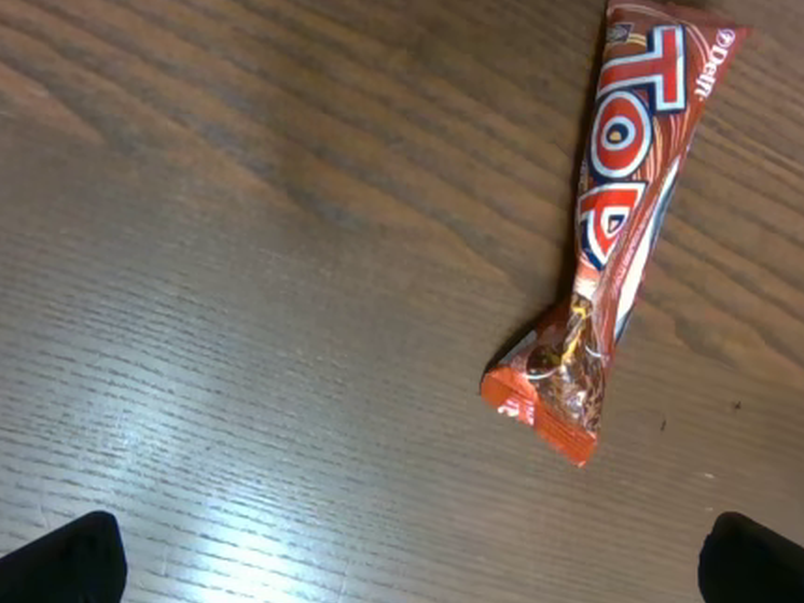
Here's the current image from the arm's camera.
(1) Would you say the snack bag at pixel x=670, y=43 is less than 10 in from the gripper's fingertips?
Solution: Yes.
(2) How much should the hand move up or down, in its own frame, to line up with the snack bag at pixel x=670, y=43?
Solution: 2.8 in up.
